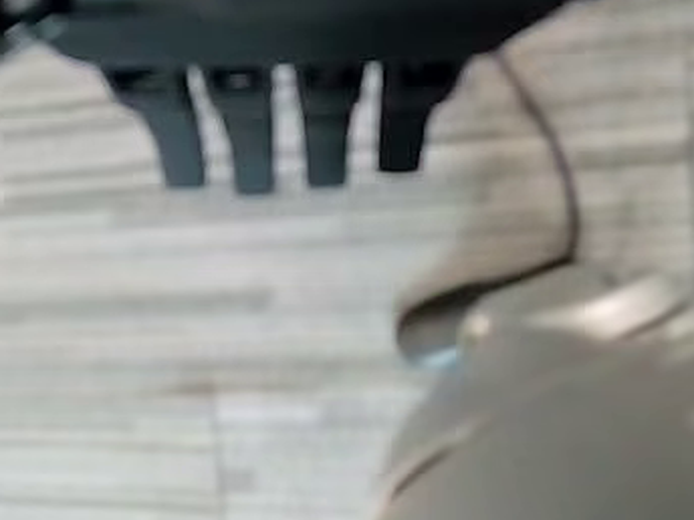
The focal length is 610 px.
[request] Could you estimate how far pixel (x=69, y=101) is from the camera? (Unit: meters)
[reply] Approx. 0.611 meters.
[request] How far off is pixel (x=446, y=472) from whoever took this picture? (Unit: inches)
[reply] Approx. 7.4 inches.
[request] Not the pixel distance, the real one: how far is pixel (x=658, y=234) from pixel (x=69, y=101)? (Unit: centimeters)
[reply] Approx. 58.7 centimeters.
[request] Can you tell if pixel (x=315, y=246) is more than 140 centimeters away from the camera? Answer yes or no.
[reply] No.
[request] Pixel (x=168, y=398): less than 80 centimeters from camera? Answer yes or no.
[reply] Yes.
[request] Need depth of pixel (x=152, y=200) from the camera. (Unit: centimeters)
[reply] Approx. 61.5 centimeters.
